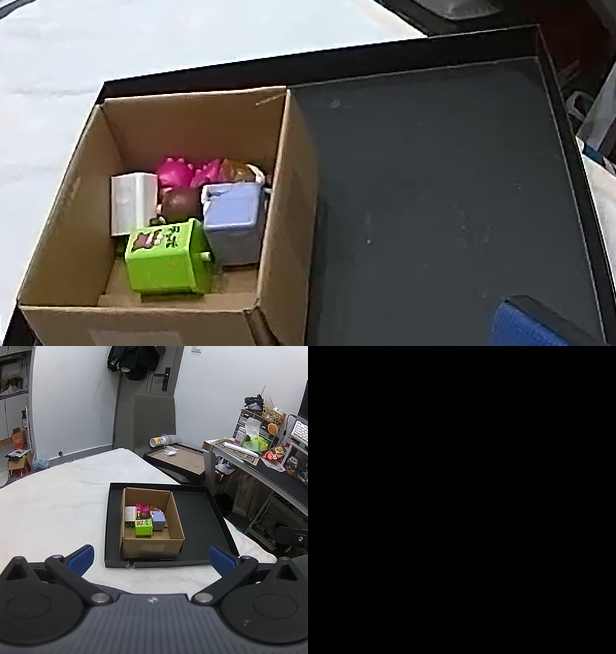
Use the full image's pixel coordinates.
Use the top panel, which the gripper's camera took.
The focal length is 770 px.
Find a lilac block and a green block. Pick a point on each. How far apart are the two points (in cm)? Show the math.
Lilac block: pixel (233, 221), depth ~ 51.7 cm
Green block: pixel (166, 257), depth ~ 50.8 cm
Difference across the image ~ 5.1 cm
Depth difference = 51.7 - 50.8 = 0.9 cm
Distance = sqrt(difference across the image**2 + depth difference**2) = sqrt(5.1**2 + 0.9**2) = 5.2 cm
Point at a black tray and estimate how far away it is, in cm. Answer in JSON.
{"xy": [446, 179], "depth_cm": 57.2}
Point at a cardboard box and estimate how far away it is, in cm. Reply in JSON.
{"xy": [158, 332], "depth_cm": 42.2}
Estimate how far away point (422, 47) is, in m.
0.66
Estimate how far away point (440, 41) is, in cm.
65.3
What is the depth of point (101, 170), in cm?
56.7
